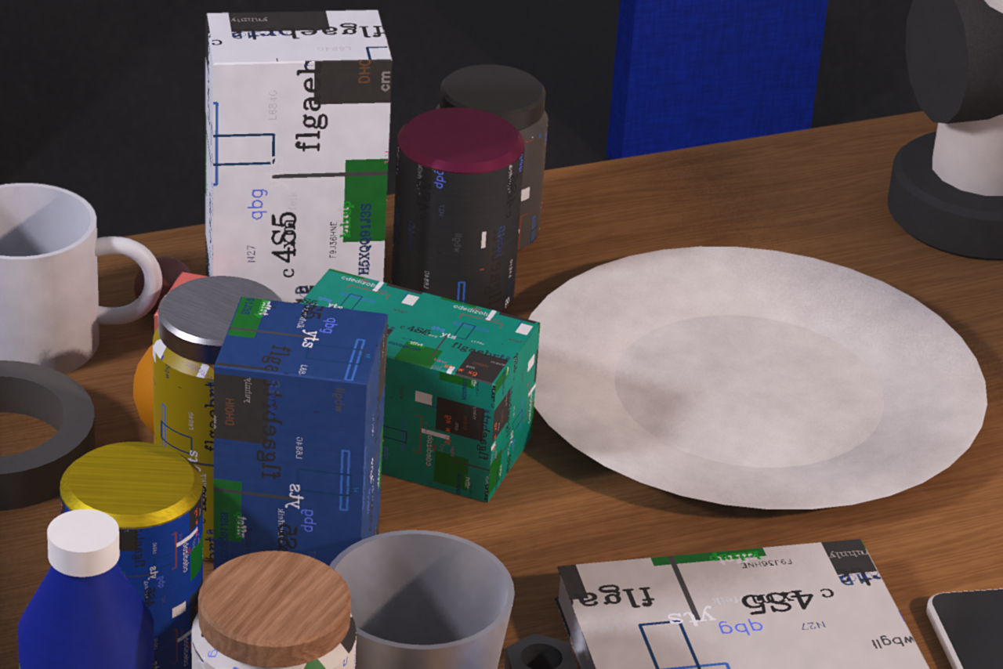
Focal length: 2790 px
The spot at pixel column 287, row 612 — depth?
1.18m
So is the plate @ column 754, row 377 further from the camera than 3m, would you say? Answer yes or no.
no
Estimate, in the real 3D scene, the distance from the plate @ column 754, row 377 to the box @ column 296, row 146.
0.30m
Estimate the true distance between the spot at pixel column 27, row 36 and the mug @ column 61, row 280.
1.99m
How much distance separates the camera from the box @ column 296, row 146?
1.56m
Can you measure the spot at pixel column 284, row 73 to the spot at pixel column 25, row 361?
0.22m
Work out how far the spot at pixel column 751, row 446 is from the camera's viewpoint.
1.55m
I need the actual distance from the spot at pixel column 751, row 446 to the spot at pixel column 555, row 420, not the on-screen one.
0.11m
